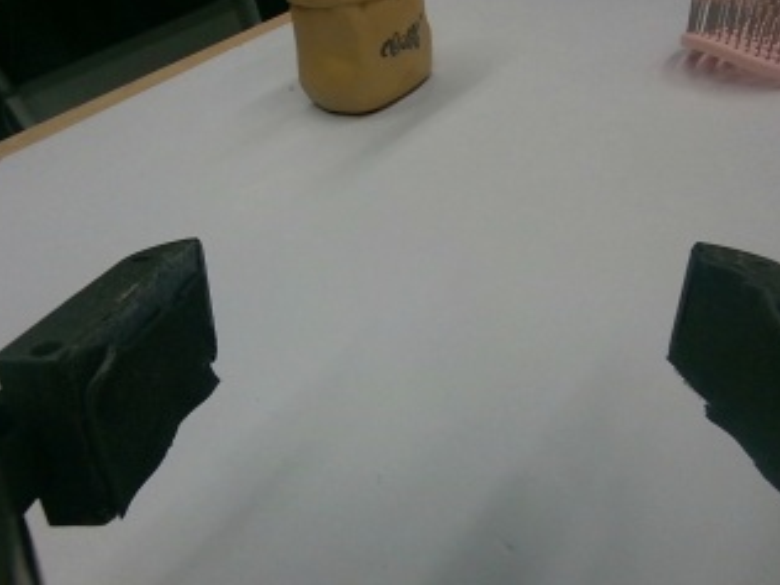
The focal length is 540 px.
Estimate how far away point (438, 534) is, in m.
0.13
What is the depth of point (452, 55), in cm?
36.2
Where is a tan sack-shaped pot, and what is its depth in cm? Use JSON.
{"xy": [361, 30], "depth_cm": 28.2}
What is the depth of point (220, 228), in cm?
25.1
